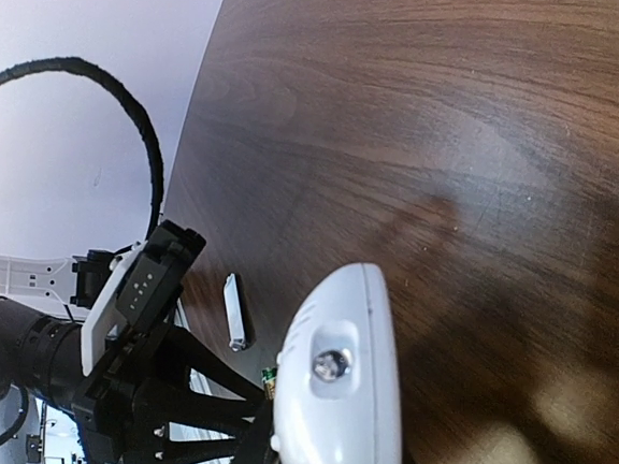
- What's the distance from my viewpoint to the spot at [180, 392]?
- 170 millimeters
- Range to the spot at [90, 232]?
- 658 millimeters
- The spot at [518, 51]: more than 40 millimeters from the lens or not? Answer yes or no.
- Yes
- please estimate depth for the spot at [269, 343]
- 231 millimeters
